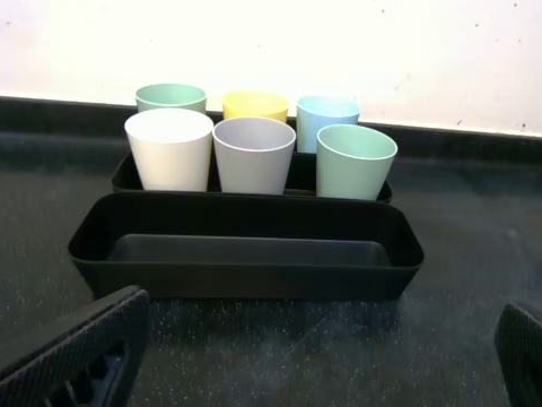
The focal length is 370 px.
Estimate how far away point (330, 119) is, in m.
0.391
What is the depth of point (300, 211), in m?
0.329
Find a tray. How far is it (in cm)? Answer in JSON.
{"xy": [185, 244], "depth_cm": 32.6}
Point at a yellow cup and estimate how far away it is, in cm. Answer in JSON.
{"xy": [243, 103], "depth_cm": 40.6}
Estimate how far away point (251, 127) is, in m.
0.364
